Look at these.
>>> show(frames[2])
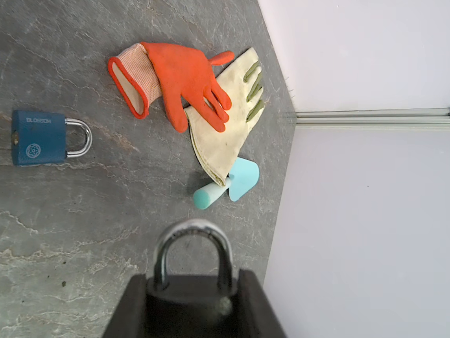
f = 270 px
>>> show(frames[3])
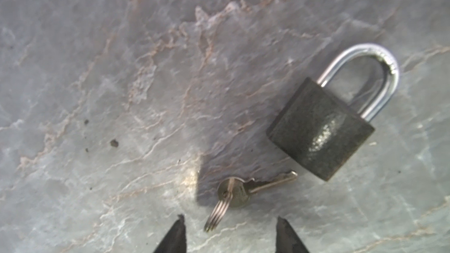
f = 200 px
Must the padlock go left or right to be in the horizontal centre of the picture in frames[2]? right
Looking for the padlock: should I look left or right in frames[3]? right
